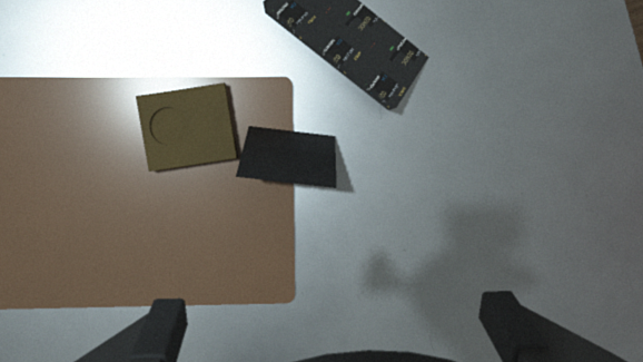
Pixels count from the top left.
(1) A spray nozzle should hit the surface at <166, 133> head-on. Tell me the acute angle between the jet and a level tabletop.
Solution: 90°
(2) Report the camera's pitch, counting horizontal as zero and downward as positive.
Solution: 84°
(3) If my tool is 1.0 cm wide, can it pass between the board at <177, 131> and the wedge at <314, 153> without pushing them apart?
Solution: no
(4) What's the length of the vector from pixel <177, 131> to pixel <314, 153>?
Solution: 12.8 cm
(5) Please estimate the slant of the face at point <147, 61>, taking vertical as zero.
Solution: 90°
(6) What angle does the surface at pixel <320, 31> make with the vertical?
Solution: 60°
